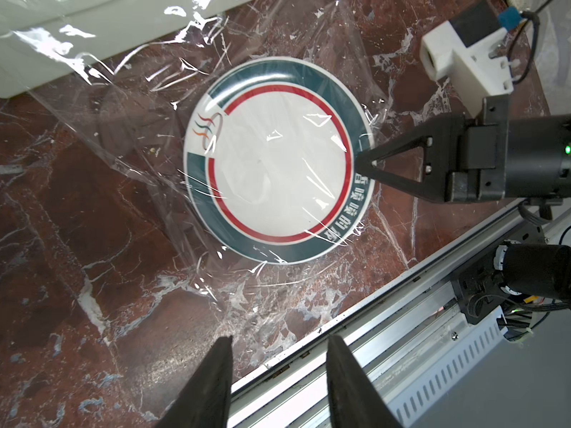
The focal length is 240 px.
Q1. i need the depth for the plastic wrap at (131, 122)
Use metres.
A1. 0.208 metres.

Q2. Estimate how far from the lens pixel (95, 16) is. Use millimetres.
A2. 203 millimetres.

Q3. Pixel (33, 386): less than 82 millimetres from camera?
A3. No.

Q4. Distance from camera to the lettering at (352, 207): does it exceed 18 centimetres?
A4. Yes.

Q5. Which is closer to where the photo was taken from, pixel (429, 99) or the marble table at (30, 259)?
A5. The marble table at (30, 259).

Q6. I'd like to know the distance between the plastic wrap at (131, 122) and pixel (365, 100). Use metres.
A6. 0.259 metres.

